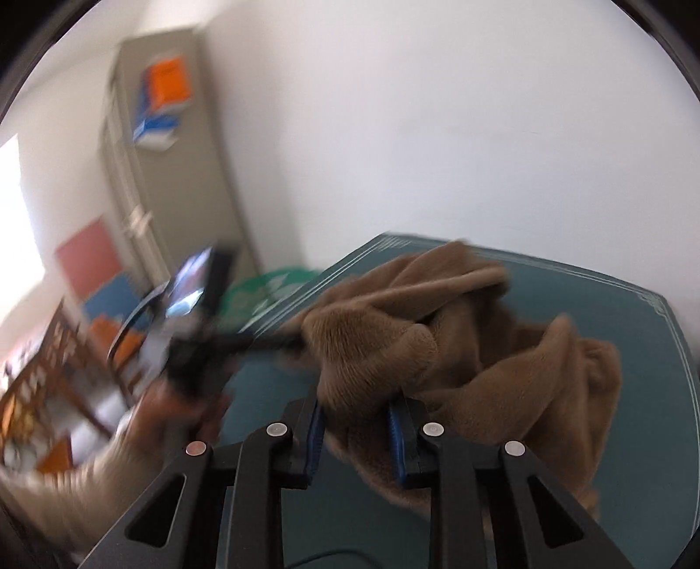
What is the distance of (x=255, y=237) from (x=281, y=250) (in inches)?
5.82

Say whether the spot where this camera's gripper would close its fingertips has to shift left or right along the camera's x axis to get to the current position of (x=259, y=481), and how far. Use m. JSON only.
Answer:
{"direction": "left", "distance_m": 0.025}

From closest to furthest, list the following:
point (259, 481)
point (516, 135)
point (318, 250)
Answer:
point (259, 481), point (516, 135), point (318, 250)

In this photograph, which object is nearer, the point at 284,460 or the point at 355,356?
the point at 284,460

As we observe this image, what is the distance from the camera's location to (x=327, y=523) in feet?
0.481

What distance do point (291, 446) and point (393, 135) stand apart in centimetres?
67.0

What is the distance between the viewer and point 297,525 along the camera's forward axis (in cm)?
14.6

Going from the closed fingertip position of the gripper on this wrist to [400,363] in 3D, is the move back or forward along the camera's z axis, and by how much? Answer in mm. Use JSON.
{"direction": "back", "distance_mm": 32}

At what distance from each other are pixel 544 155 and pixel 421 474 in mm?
634

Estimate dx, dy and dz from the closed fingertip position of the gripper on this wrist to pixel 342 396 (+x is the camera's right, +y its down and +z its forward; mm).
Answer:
(-5, -2, -31)

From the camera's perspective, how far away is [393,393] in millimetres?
100

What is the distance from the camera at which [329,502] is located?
0.161 meters

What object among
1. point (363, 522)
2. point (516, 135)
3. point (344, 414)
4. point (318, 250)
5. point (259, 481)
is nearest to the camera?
point (259, 481)

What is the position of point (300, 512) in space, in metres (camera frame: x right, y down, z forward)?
(-0.039, 0.154, 0.155)

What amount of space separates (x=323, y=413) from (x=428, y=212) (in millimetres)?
639

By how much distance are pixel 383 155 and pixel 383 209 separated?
0.149m

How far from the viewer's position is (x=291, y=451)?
2.90 inches

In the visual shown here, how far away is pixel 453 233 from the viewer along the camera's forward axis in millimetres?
638

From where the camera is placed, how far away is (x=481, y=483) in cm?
6.5

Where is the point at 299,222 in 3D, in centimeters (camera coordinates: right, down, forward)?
(-18.0, -27.5, 88.0)

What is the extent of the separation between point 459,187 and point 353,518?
642 millimetres

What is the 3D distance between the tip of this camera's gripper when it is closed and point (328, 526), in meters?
0.124

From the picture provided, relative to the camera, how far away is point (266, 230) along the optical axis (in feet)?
3.275

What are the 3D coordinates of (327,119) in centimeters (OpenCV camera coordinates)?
(-6.8, -49.2, 60.4)

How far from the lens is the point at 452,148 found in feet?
1.686

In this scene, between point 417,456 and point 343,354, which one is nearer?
point 417,456

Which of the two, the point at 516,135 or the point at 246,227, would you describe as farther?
the point at 246,227
